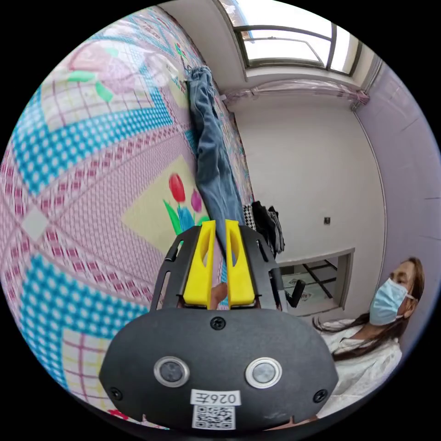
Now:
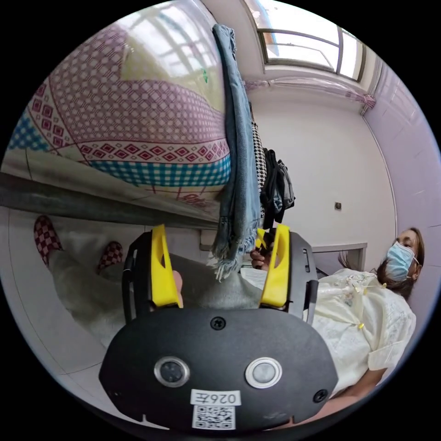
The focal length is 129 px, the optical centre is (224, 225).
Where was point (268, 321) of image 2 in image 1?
on the gripper
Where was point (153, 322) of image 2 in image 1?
on the gripper
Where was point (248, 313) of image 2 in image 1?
on the gripper
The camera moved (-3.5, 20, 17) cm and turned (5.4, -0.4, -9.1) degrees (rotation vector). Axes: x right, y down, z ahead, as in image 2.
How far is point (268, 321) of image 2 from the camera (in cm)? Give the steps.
In image 1: it moves with the camera, so can't triangulate
Estimated depth ~ 4.5 cm
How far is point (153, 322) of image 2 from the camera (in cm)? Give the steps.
In image 1: it moves with the camera, so can't triangulate
Estimated depth ~ 4.3 cm
